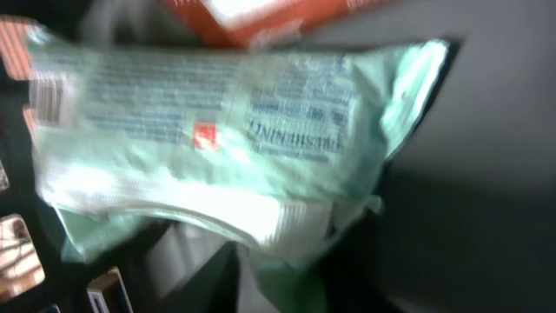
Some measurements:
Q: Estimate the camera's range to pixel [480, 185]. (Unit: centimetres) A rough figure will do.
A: 7 centimetres
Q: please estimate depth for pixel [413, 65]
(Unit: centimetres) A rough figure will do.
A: 7 centimetres
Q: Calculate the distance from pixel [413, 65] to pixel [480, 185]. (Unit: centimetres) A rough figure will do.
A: 4 centimetres
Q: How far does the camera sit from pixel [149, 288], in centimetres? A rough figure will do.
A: 13 centimetres
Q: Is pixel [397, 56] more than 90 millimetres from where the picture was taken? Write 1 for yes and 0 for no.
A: 0
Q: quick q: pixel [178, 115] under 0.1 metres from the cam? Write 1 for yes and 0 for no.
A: 1
